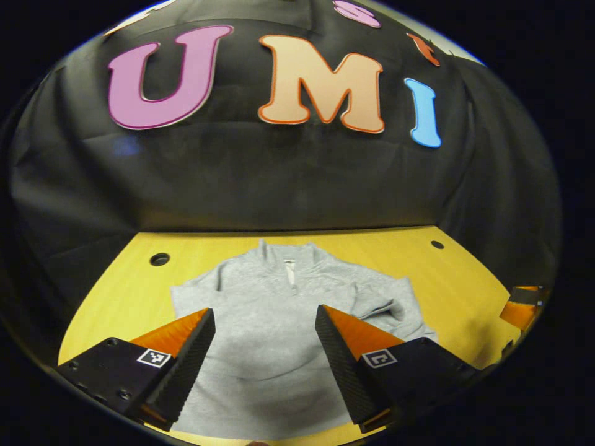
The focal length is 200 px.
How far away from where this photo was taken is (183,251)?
0.414 m

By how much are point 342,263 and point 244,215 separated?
28.2 centimetres

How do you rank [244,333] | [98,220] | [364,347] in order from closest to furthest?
[364,347] < [244,333] < [98,220]

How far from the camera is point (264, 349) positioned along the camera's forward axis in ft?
0.700

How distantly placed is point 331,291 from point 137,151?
531 millimetres

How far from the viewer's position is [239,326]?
0.253m

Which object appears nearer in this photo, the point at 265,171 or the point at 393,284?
the point at 393,284

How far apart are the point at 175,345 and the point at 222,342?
0.195 m

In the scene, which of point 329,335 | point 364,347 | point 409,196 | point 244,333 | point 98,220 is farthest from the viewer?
point 409,196

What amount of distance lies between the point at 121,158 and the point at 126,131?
2.98 inches

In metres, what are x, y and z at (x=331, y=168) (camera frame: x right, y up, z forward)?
(0.092, 0.158, 0.493)

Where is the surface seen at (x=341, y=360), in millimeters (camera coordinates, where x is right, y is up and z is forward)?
(27, -81, 79)

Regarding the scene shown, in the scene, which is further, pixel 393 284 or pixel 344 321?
pixel 393 284

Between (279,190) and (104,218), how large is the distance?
0.496m

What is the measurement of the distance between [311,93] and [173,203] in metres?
0.449

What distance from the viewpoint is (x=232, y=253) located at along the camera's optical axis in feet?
1.463

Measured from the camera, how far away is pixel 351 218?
1.993 feet

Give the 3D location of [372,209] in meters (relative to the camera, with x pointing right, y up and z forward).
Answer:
(0.245, 0.051, 0.608)

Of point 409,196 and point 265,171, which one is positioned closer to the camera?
point 265,171

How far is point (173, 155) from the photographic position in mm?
358

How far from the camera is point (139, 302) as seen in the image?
0.247 metres

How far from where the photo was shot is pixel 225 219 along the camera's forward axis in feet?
1.623

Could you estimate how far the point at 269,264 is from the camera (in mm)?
414
